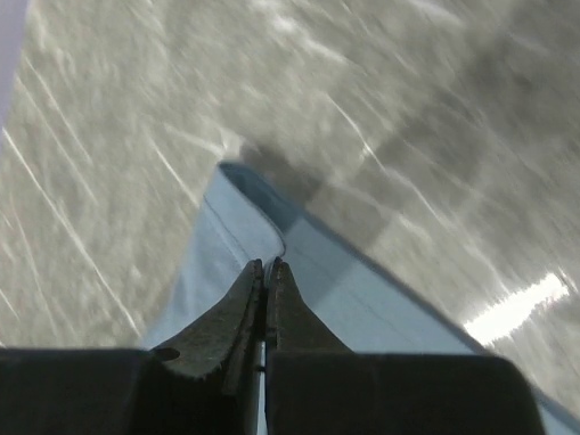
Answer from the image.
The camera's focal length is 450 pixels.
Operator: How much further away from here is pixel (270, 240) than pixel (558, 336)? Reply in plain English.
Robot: Looks like 4.4 centimetres.
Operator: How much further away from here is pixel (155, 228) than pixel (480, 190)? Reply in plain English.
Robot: Looks like 9.2 centimetres.
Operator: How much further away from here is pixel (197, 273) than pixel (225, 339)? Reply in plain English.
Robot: Looks like 16.4 centimetres.
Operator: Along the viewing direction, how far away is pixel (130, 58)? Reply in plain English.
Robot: Pixel (130, 58) sits about 21.6 centimetres away.
